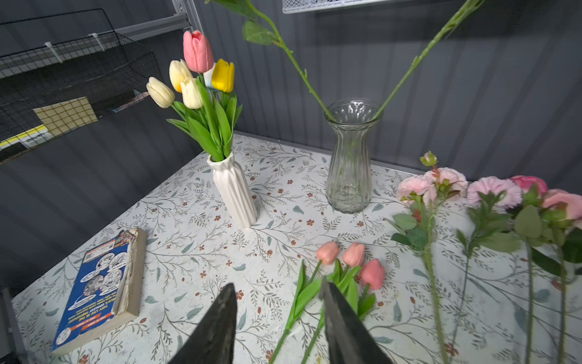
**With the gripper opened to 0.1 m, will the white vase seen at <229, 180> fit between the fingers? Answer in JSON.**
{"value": true}

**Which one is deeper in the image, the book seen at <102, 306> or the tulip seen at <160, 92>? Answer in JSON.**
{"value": "book"}

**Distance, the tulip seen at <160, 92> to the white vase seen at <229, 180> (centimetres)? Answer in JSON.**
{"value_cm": 17.2}

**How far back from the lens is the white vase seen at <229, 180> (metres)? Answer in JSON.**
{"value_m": 0.393}

